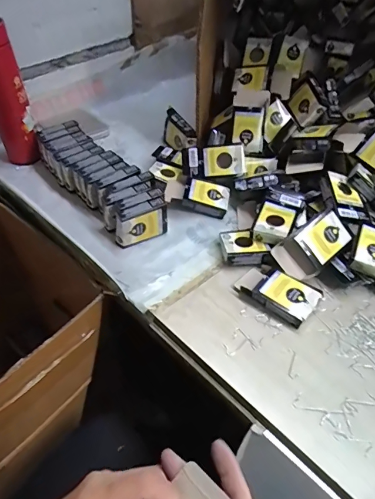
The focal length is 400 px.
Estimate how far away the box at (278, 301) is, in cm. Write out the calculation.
Endpoints: (247, 271), (312, 312)
Physical span ≈ 9.7 cm
Apparent span = √((312 - 247)² + (312 - 271)²) = 77 px
Distance = focal length · physical span / apparent span = 400 · 9.7 / 77 = 50.4 cm
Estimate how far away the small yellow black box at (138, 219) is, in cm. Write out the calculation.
Endpoints: (115, 231), (167, 214)
Physical span ≈ 7.6 cm
Apparent span = √((167 - 115)² + (231 - 214)²) = 55 px
Distance = focal length · physical span / apparent span = 400 · 7.6 / 55 = 55.3 cm
